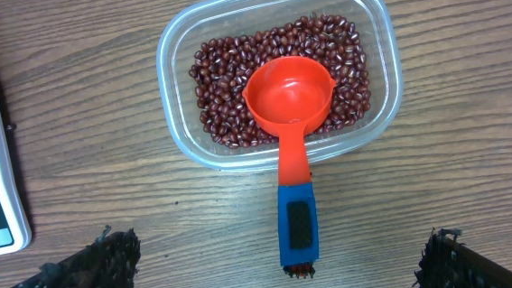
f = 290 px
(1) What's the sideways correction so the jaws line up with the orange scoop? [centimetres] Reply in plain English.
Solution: I'd say 0.2 cm to the right.
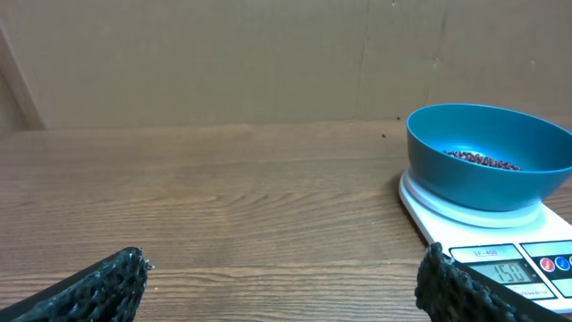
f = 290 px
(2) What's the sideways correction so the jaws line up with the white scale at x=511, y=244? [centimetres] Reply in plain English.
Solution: I'd say 22.3 cm to the right.
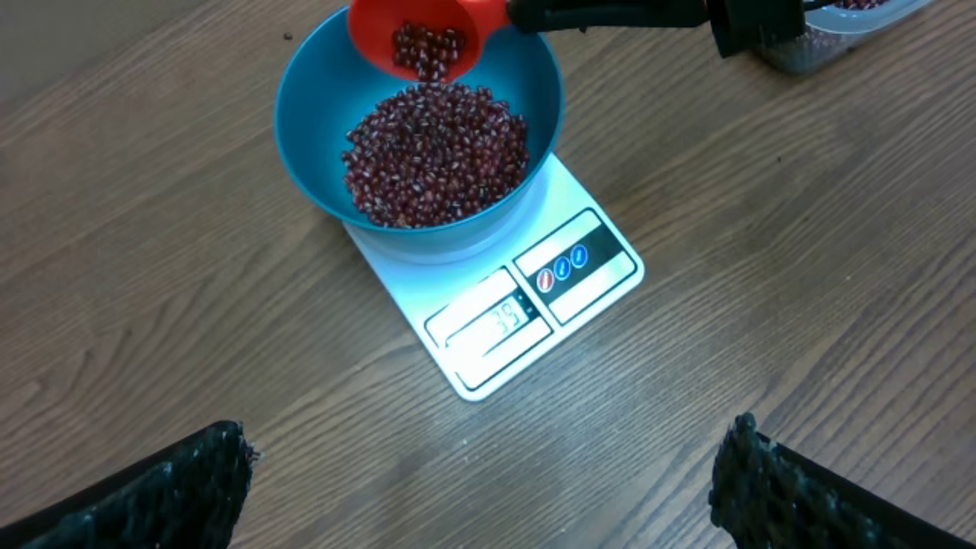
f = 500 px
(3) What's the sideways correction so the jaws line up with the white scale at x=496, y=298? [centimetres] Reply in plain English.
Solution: I'd say 0.5 cm to the right.
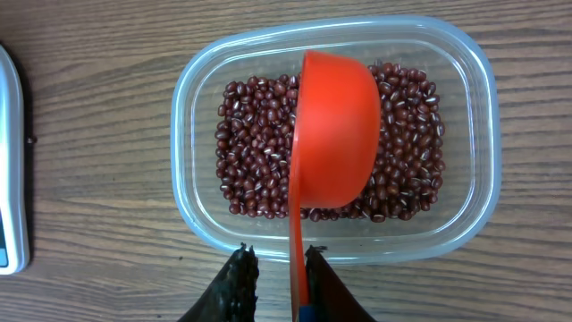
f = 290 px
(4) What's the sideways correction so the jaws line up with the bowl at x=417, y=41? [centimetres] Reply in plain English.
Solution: I'd say 6.5 cm to the right.
